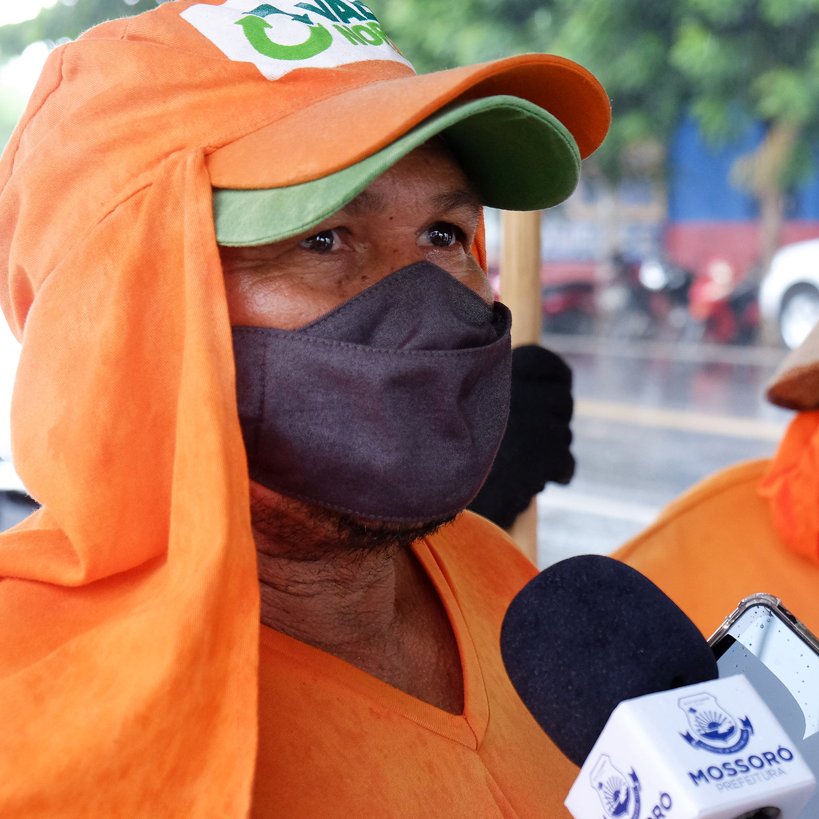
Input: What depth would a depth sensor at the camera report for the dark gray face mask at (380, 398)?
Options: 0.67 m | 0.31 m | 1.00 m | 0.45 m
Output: 0.67 m
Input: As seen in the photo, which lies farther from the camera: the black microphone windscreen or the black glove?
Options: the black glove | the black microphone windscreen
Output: the black glove
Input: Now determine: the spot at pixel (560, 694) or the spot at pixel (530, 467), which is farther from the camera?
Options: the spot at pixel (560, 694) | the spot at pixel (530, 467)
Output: the spot at pixel (530, 467)
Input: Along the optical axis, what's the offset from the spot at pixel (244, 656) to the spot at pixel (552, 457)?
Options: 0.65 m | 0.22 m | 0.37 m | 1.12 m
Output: 0.37 m
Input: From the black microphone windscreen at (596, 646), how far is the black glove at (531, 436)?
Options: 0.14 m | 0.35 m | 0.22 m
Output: 0.35 m
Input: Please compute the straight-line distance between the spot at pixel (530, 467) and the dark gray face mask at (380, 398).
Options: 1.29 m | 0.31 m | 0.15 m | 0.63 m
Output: 0.31 m
